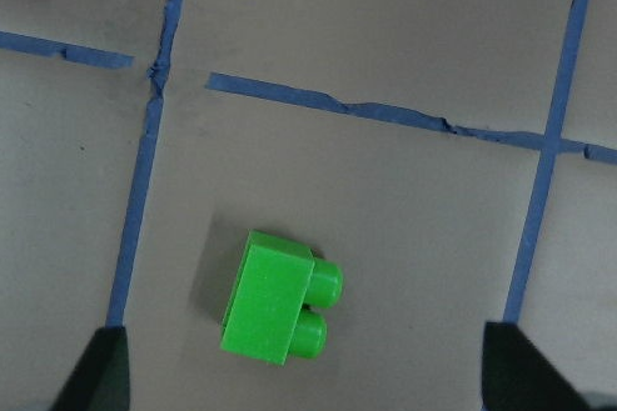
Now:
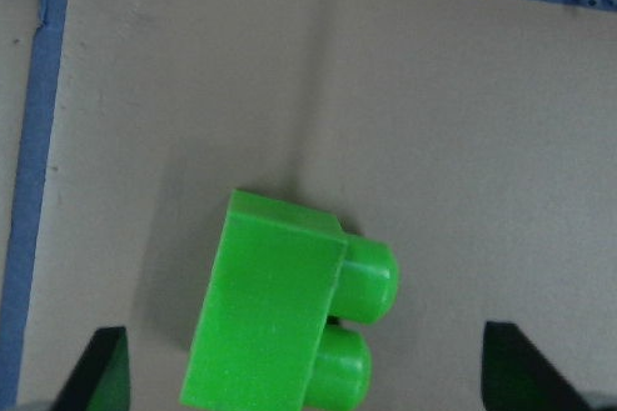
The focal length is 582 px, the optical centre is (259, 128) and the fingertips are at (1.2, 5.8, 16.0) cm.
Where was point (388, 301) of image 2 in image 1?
[337, 296]
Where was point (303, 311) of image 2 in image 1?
[289, 300]
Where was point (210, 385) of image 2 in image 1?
[237, 339]
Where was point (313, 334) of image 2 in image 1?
[294, 313]
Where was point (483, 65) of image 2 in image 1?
[395, 164]
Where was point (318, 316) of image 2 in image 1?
[297, 303]
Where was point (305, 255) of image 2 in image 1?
[291, 269]
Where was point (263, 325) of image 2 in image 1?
[267, 307]
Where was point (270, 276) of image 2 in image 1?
[271, 281]
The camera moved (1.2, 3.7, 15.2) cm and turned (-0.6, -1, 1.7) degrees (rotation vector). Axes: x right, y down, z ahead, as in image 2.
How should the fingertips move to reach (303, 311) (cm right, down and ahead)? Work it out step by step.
In image 1: (289, 300)
Lens distortion: small
Without the rotation = (289, 300) rotated by (0.6, 1, -1.7) degrees = (304, 292)
Disparity in y = 292 − 311 = -19 px
Pixels from centre = 292 − 128 = 164 px
Depth = (focal length × move down − pixels from centre × move ahead) / disparity = (582 × 3.7 − 164 × 15.2) / (-19) = (2153.4 − 2492.8) / (-19) = -339.4 / (-19) = 17.9 cm
Right of the camera = (x − centre x) × depth / focal length = (303 − 259) × 17.9 / 582 = 1.4 cm
Down from the camera = (y − centre y) × depth / focal length = (311 − 128) × 17.9 / 582 = 5.6 cm
Offset = (right, down, depth) − fingertips = (1.4, 5.6, 17.9) − (1.2, 5.8, 16.0) = (0.2, -0.2, 1.9) cm
Would closing now pinch that exact spot? no
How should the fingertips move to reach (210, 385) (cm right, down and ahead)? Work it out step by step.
In image 1: (237, 339)
Lens distortion: small
Without the rotation = (237, 339) rotated by (0.6, 1, -1.7) degrees = (253, 332)
Disparity in y = 332 − 385 = -53 px
Pixels from centre = 332 − 128 = 204 px
Depth = (focal length × move down − pixels from centre × move ahead) / disparity = (582 × 3.7 − 204 × 15.2) / (-53) = (2153.4 − 3100.8) / (-53) = -947.4 / (-53) = 17.9 cm
Right of the camera = (x − centre x) × depth / focal length = (210 − 259) × 17.9 / 582 = -1.5 cm
Down from the camera = (y − centre y) × depth / focal length = (385 − 128) × 17.9 / 582 = 7.9 cm
Offset = (right, down, depth) − fingertips = (-1.5, 7.9, 17.9) − (1.2, 5.8, 16.0) = (-2.7, 2.1, 1.9) cm
Would closing now pinch that exact spot? no
